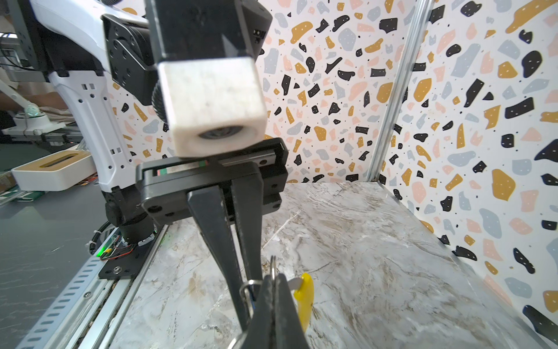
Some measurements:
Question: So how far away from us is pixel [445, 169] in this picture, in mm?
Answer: About 536mm.

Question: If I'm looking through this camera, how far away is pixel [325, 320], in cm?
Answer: About 34.6cm.

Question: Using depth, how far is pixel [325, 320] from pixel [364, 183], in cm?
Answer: About 53.0cm.

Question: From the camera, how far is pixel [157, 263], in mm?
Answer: About 423mm.

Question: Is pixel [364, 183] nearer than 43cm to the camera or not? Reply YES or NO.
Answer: NO.

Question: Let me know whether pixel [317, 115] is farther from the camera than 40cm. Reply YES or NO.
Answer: YES.

